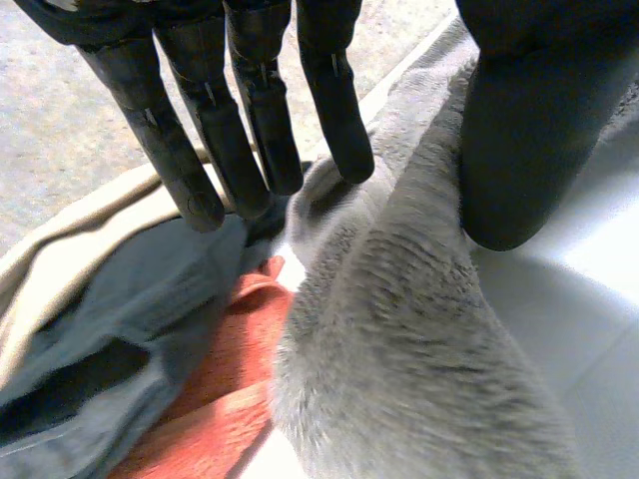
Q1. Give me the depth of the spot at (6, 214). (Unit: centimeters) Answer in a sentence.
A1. From where the picture was taken, the spot at (6, 214) is about 52.6 cm away.

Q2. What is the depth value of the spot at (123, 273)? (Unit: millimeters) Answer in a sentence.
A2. Seen from the camera, the spot at (123, 273) lies at a depth of 221 mm.

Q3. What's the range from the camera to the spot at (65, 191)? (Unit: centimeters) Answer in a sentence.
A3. In this image, the depth of the spot at (65, 191) is roughly 53.8 cm.

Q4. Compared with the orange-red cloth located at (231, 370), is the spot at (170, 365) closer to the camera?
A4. Yes.

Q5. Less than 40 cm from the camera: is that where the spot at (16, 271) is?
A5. Yes.

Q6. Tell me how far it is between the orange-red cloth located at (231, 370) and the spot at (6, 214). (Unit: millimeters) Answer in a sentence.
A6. The actual distance between the orange-red cloth located at (231, 370) and the spot at (6, 214) is close to 519 mm.

